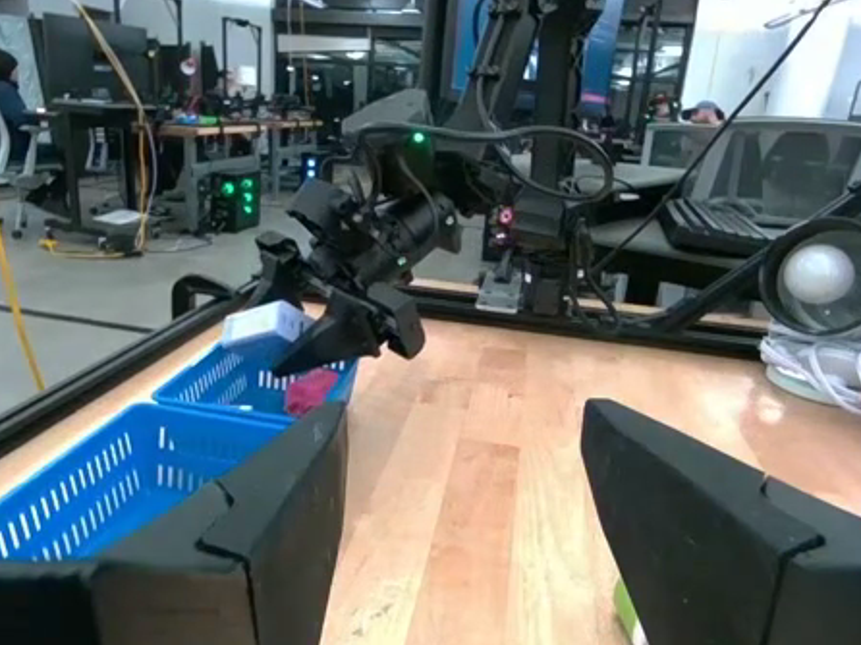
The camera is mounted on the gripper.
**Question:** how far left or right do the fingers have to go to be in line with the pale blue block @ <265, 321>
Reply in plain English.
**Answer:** To line the gripper up with the pale blue block @ <265, 321>, it needs to move 0.116 metres to the left.

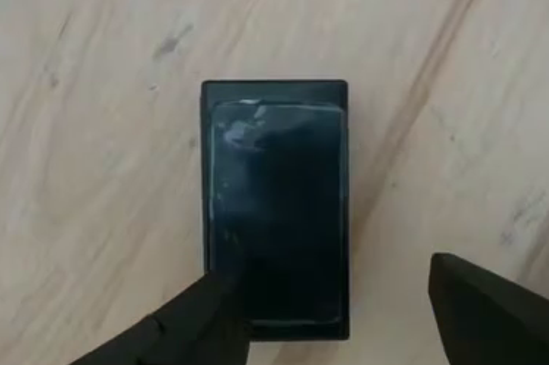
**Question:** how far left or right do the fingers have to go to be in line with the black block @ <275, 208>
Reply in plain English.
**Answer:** To line the gripper up with the black block @ <275, 208>, it needs to move 0.014 metres to the left.

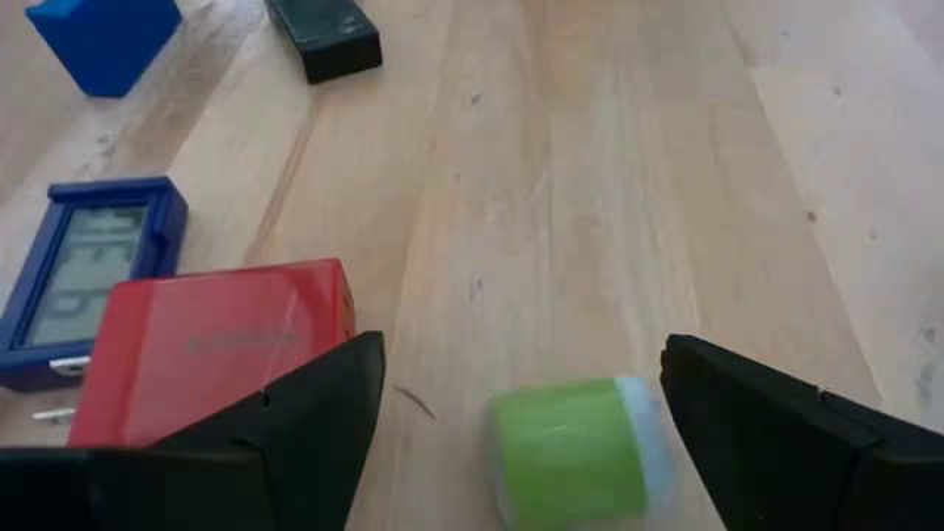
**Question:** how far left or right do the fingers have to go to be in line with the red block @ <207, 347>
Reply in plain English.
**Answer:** To line the gripper up with the red block @ <207, 347>, it needs to move 0.072 metres to the left.

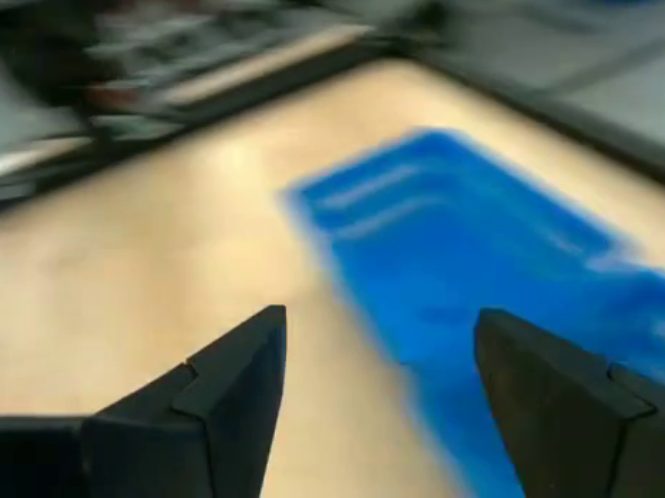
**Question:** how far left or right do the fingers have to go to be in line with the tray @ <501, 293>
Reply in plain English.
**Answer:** To line the gripper up with the tray @ <501, 293>, it needs to move 0.083 metres to the right.

